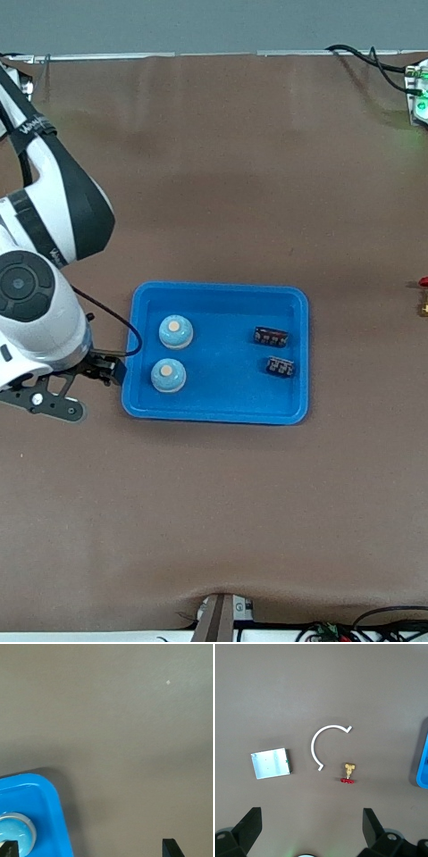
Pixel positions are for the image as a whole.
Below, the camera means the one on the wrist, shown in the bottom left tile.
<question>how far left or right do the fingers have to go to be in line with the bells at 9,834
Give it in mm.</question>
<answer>left: 108 mm</answer>
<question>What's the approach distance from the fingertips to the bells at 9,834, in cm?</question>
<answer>13.3 cm</answer>
